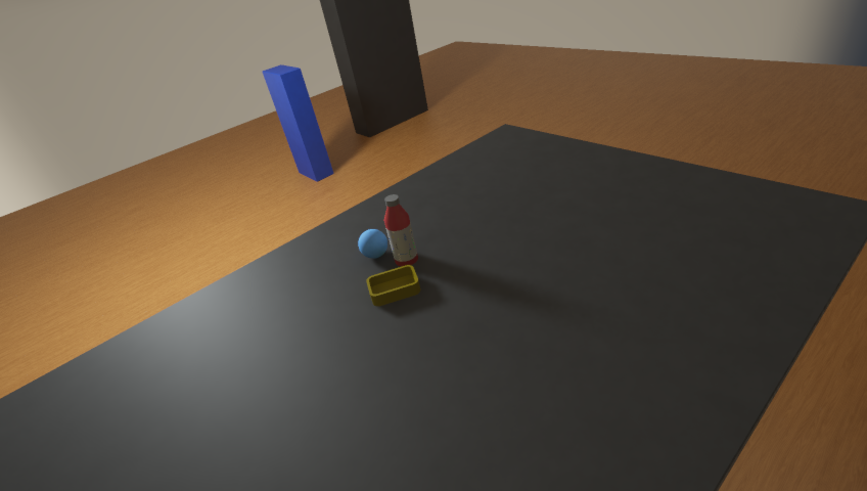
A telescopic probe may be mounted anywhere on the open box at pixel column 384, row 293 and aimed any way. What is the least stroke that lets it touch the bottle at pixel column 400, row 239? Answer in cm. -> 3.5 cm
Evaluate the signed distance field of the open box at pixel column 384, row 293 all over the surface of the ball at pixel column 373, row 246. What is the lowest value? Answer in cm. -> 7.8 cm
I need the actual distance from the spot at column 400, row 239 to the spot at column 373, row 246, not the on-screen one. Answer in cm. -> 8.0 cm
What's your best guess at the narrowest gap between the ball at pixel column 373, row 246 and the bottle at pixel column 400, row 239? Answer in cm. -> 2.0 cm
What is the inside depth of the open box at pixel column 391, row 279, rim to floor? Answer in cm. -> 2.4 cm
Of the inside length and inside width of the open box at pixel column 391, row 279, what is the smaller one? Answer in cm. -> 6.1 cm
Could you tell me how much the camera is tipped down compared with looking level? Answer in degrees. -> 35°
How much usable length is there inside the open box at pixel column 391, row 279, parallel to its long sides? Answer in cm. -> 9.5 cm
